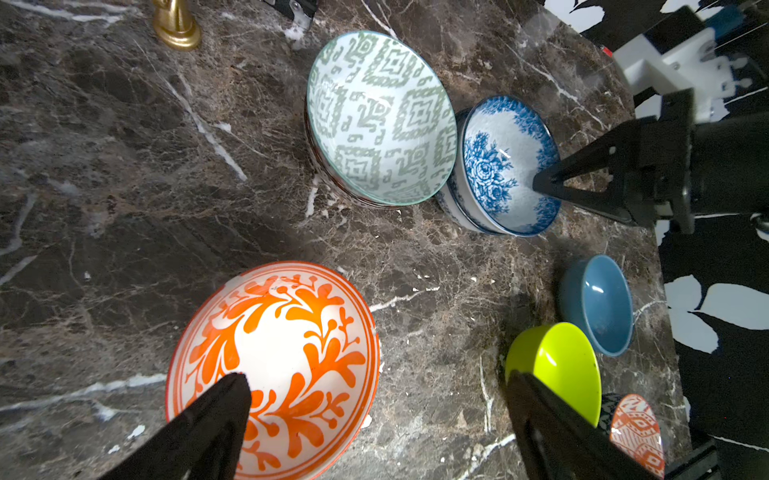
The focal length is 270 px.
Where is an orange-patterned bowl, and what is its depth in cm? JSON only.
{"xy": [284, 325], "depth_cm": 19.4}
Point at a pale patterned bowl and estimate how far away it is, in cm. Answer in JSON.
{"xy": [383, 124], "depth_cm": 23.6}
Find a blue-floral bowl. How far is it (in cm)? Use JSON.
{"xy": [508, 149], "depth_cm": 27.1}
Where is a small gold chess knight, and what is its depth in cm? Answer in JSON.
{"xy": [177, 29], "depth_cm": 19.0}
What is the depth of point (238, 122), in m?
0.216
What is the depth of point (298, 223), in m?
0.225
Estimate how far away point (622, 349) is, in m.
0.334
